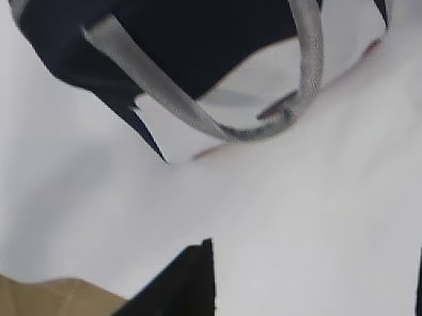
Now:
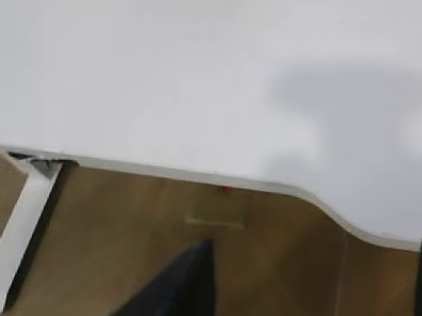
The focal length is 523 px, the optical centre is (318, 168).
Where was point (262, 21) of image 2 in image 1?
[405, 255]
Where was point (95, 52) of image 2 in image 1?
[267, 260]
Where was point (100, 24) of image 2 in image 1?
[273, 231]
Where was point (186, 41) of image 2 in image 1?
[339, 262]
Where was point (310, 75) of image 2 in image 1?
out of view
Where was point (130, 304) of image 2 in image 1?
on the gripper
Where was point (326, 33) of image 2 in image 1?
out of view
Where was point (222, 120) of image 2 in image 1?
out of view
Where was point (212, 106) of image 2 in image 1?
out of view
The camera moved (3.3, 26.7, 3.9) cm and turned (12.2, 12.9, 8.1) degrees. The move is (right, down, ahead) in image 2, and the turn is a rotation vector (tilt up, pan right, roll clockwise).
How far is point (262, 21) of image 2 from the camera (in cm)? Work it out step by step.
In image 1: (405, 255)
Lens distortion: small
Corrected for the turn = (405, 255) rotated by (-12.2, -12.9, -8.1) degrees = (308, 368)
Disparity in y = 368 - 21 = 347 px
Pixels from centre = 368 - 168 = 200 px
Depth = (focal length · move down - pixels from centre · move ahead) / disparity = (523 · 26.7 - 200 · 3.9) / 347 = (13964.1 - 780) / 347 = 13184.1 / 347 = 38.0 cm
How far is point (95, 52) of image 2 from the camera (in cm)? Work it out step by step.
In image 1: (267, 260)
Lens distortion: small
Corrected for the turn = (267, 260) rotated by (-12.2, -12.9, -8.1) degrees = (159, 405)
Disparity in y = 405 - 52 = 353 px
Pixels from centre = 405 - 168 = 237 px
Depth = (focal length · move down - pixels from centre · move ahead) / disparity = (523 · 26.7 - 237 · 3.9) / 353 = (13964.1 - 924.3) / 353 = 13039.8 / 353 = 36.9 cm
